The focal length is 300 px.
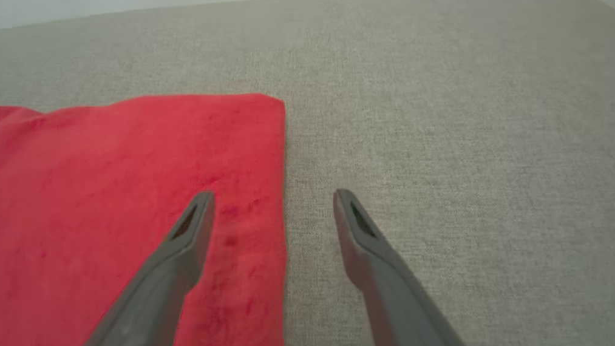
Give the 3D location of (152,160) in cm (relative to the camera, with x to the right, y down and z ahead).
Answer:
(-7.7, -0.6, 14.1)

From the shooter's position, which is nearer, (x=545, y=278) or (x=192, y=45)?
(x=545, y=278)

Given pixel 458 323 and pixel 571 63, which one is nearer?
pixel 458 323

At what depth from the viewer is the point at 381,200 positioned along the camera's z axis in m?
0.161

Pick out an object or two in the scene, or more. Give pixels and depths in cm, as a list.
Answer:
- red garment (78, 205): 12.7 cm

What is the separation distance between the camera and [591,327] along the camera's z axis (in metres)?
0.125

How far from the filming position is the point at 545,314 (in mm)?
129

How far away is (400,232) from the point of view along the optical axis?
15.0 cm

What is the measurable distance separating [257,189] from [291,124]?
67 mm

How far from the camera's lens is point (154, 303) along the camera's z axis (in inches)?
2.50

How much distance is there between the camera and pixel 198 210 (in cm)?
9.2

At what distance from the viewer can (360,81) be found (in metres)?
0.222

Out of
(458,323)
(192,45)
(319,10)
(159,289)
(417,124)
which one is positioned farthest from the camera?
(319,10)

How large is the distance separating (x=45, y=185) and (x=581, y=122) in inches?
12.26

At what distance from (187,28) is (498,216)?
0.307m

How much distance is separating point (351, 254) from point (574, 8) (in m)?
0.396

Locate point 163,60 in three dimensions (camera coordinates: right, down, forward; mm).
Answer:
(-125, -98, 252)

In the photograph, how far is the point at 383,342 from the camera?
0.222ft
